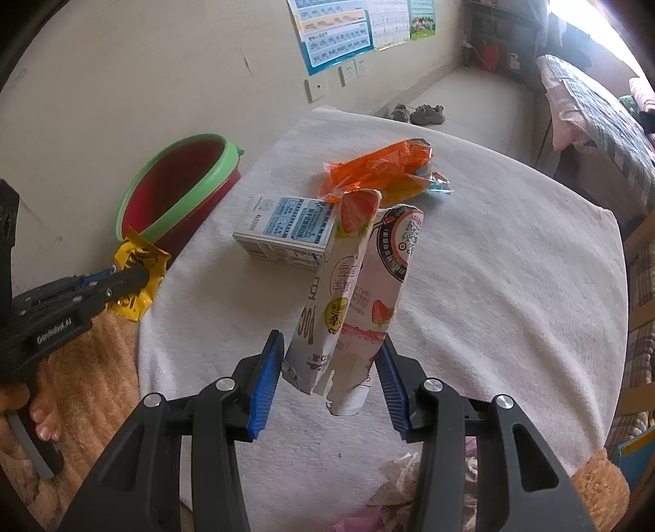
Comparing the spot at (412, 86) with the spot at (396, 406), the nearer to the camera is the spot at (396, 406).
Straight-line distance, the spot at (272, 443) to the spot at (432, 397): 0.151 m.
The distance between the lens and the spot at (432, 397) is 0.071 m.
In camera coordinates, the spot at (294, 397) has a depth of 0.178 m.
The camera sees the spot at (543, 312) at a depth of 0.163 m.
The distance from the camera to the spot at (272, 443) is 0.162 m.
The distance between the lens and the spot at (509, 146) is 0.838 m.
